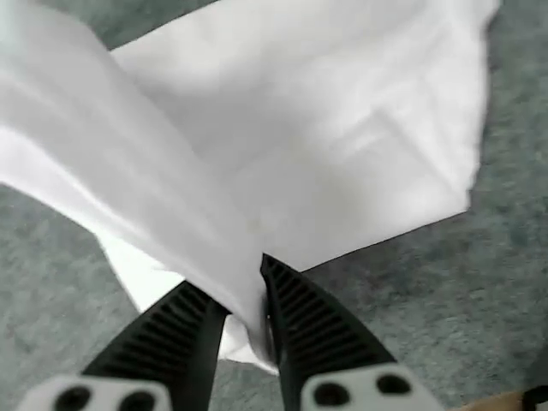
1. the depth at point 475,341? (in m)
0.236 meters
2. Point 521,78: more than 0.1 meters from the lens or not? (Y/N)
Y
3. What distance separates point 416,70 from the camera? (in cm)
19.6 centimeters
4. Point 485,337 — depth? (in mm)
235 millimeters
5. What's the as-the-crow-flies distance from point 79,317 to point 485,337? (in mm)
243 millimeters
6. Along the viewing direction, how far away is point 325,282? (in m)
0.226 meters
